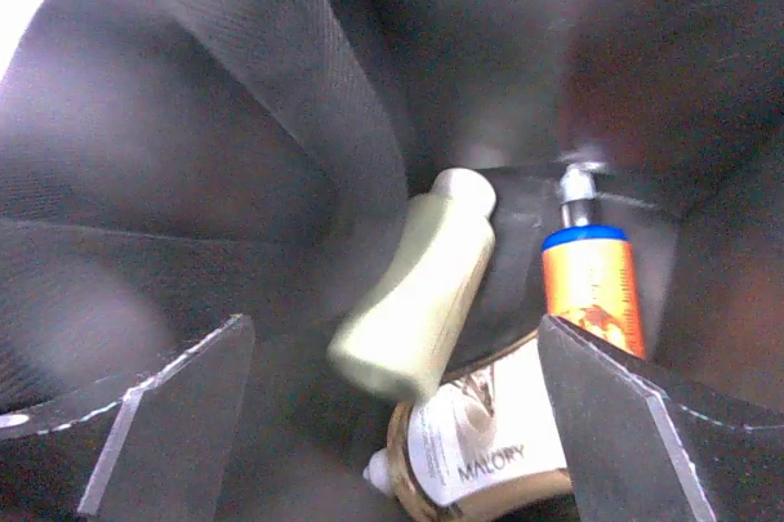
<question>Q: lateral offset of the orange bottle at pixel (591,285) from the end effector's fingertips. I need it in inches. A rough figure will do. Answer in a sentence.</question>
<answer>Measured left/right from the fingertips, the orange bottle at pixel (591,285) sits 5 inches right.</answer>
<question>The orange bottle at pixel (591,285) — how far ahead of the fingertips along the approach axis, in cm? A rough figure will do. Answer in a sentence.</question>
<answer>For the fingertips to be even with the orange bottle at pixel (591,285), the arm must advance 12 centimeters.</answer>
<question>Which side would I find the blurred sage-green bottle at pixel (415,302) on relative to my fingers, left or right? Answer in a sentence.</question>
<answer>Measured against the claw, the blurred sage-green bottle at pixel (415,302) lies right.</answer>
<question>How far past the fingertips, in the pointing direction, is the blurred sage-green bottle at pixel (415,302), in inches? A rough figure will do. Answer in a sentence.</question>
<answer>Along where the gripper points, the separation between its tips and the blurred sage-green bottle at pixel (415,302) is 4 inches.</answer>
